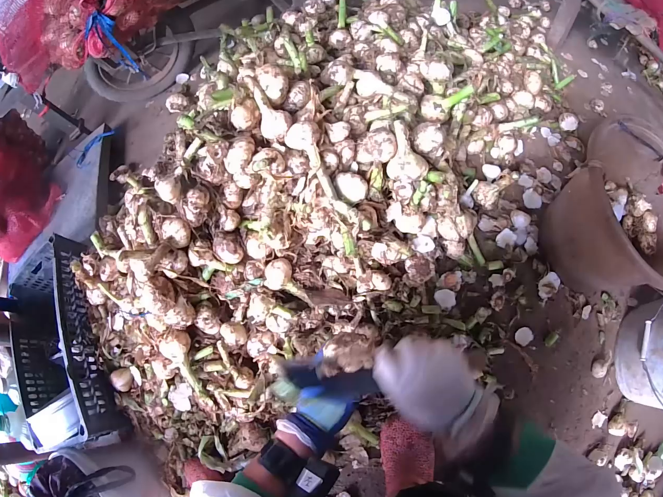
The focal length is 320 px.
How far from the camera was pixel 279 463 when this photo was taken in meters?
0.28

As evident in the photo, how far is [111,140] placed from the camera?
797 millimetres

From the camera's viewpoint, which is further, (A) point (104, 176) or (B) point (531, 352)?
(A) point (104, 176)

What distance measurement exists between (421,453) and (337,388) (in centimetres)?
29.3

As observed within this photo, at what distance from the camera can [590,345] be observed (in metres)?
0.48

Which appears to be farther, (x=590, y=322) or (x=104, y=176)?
(x=104, y=176)

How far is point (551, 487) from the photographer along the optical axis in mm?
192

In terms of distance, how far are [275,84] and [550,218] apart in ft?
1.77

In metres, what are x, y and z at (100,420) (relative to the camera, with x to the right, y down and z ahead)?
(-0.444, 0.305, 0.425)

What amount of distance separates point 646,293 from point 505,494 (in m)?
0.60

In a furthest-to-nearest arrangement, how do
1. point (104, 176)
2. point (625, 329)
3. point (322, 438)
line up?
point (104, 176)
point (625, 329)
point (322, 438)

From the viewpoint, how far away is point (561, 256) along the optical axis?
1.627 feet

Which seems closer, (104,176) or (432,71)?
(432,71)

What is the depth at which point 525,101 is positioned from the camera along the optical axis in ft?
2.01

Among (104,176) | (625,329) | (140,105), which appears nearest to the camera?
(625,329)

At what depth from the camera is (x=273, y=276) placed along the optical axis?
532 mm

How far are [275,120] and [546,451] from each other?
54.6 cm

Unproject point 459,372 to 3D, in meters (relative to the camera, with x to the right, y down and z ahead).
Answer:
(0.130, 0.125, 0.295)

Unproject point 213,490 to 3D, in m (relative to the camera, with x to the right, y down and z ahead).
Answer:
(-0.133, 0.251, 0.255)

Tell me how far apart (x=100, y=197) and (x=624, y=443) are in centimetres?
146.1

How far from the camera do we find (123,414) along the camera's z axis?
0.49m

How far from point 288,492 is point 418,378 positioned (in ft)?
0.61

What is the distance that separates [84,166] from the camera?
699 millimetres
